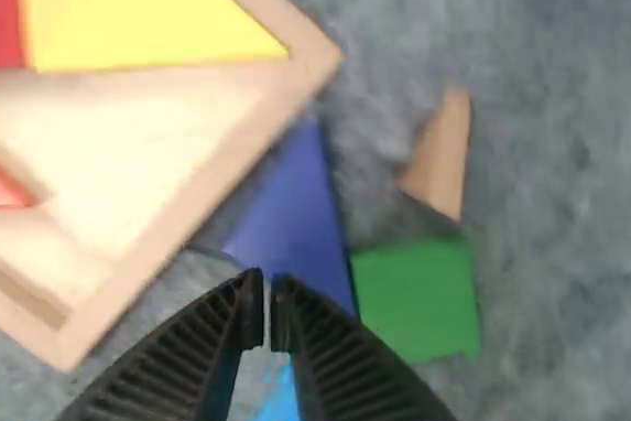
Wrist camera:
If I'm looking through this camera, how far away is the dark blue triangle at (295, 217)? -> Approx. 14.5 centimeters
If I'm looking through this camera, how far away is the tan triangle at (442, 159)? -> Approx. 14.2 centimeters
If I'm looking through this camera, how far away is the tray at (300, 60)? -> Approx. 14.2 centimeters
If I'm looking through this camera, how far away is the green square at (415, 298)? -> Approx. 15.0 centimeters
